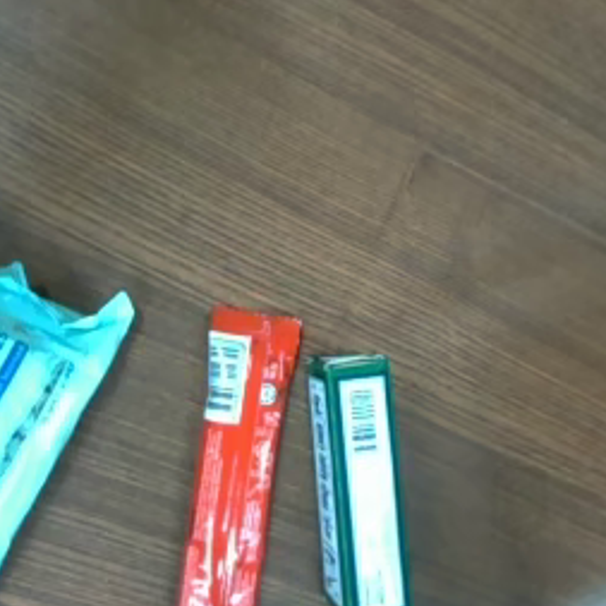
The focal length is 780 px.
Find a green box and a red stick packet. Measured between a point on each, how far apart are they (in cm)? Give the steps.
Green box: pixel (367, 573), depth ≈ 27.3 cm
Red stick packet: pixel (255, 341), depth ≈ 29.6 cm
Offset in the image plane ≈ 8.9 cm
Depth offset = 29.6 - 27.3 = 2.3 cm
Distance = sqrt(offset in the image plane^2 + depth offset^2) = sqrt(8.9^2 + 2.3^2) = 9.2 cm
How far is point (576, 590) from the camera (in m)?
0.341
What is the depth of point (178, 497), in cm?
28.9
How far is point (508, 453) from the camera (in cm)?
33.7
